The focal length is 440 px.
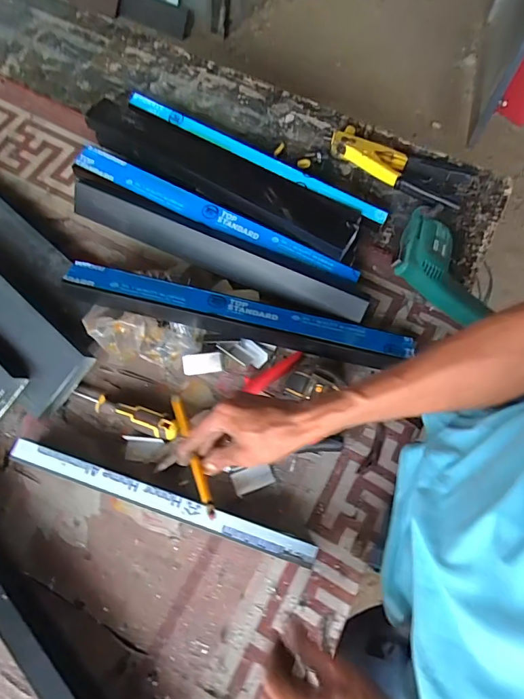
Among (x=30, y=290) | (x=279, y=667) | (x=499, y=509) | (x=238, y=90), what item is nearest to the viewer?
(x=499, y=509)

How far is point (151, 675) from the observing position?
452mm

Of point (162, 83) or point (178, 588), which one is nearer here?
point (178, 588)

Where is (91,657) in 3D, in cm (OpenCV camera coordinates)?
(-17.7, 32.0, 45.2)

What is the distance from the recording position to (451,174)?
0.701 m

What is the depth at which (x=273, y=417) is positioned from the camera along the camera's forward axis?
397 millimetres

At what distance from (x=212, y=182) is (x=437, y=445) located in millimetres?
468

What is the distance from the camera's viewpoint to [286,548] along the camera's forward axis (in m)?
0.469

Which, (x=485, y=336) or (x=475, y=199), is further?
(x=475, y=199)

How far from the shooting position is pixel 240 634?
1.545ft

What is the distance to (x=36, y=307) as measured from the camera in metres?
0.553

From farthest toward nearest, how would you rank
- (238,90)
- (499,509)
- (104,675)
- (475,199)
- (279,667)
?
(238,90) → (475,199) → (104,675) → (279,667) → (499,509)

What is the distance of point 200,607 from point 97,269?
42.8cm

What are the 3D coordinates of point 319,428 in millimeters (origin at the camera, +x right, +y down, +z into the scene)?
(52, 71, 392)

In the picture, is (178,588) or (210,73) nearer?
(178,588)

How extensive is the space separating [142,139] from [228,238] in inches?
8.73

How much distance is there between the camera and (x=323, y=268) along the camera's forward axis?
616 millimetres

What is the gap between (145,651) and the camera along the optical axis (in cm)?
46.1

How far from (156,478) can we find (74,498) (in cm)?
9.9

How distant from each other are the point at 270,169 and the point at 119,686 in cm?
68.4

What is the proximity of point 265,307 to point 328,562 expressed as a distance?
315mm

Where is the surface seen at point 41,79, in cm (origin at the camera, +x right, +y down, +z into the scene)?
(-40.0, -49.0, 79.0)

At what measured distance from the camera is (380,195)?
0.708 m
